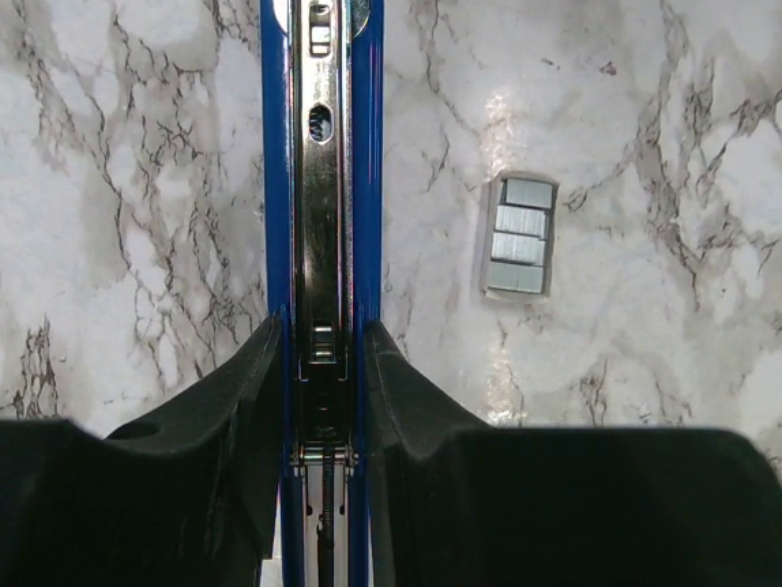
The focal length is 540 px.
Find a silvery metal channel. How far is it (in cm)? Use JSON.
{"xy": [320, 138], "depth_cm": 13.5}
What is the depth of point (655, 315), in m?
0.260
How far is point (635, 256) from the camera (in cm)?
26.1
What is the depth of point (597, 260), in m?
0.260
